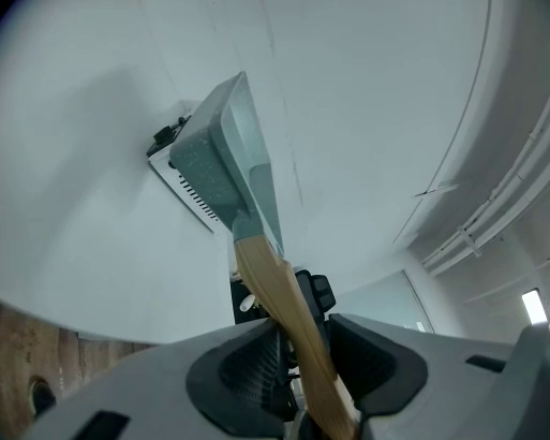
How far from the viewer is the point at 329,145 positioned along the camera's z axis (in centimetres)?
45.5

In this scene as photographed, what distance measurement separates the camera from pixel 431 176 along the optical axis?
0.551 meters

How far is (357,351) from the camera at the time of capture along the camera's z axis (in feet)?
0.181

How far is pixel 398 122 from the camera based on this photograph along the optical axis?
14.89 inches

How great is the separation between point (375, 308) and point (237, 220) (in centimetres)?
218.5

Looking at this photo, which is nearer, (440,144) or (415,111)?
(415,111)

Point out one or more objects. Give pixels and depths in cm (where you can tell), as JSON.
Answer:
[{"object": "handle", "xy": [291, 309], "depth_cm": 7.8}, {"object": "pan", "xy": [226, 148]}]

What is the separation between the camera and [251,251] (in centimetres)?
8.2

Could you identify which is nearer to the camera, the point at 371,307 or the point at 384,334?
the point at 384,334

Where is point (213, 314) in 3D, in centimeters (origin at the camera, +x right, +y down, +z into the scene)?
(-11.8, 17.1, 26.6)

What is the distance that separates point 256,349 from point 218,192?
0.254 feet

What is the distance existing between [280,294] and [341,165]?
0.541m

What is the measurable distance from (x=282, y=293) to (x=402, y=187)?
0.814 meters

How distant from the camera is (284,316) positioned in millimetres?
78

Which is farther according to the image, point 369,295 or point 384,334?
point 369,295

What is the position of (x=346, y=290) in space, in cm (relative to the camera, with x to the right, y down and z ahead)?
(84.7, 83.8, 168.9)

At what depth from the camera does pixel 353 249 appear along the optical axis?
44.32 inches

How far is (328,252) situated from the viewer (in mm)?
1108
